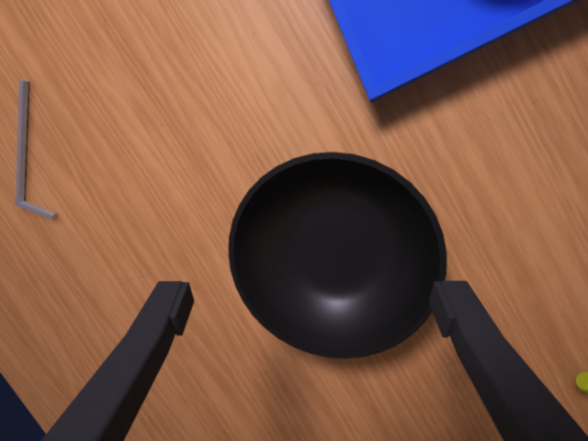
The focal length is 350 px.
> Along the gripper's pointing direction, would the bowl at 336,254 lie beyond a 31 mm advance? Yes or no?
Yes
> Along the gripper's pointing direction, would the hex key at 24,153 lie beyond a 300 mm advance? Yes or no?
No
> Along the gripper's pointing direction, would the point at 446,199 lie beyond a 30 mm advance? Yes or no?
Yes
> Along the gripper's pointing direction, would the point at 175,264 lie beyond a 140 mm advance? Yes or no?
No
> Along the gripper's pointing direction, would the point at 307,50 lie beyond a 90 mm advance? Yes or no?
Yes
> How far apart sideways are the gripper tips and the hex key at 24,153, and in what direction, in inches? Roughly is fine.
Maybe 8 in to the left.
